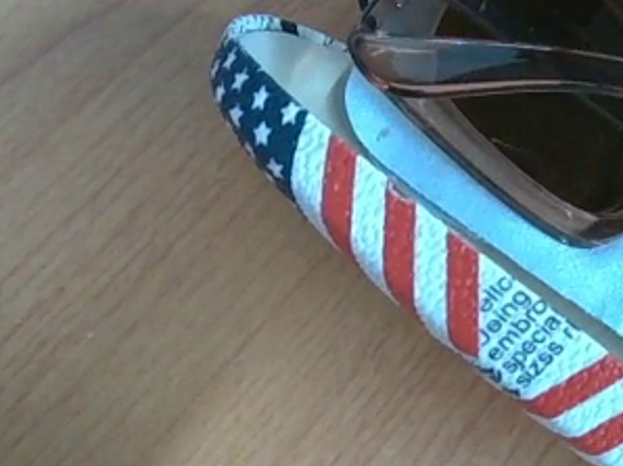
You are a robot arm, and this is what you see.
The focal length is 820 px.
What's the depth of the flag-patterned case seen at (611, 410) in this frame? Measure in mm. Digits only. If it isn't there, say "can't see it".
102
If I'm looking through this camera, how far away is pixel (400, 235)? Measure in mm. Digits only.
104
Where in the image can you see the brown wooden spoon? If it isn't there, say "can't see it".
can't see it
What depth does the camera see pixel (295, 331) at? Measure in mm. Digits only.
144
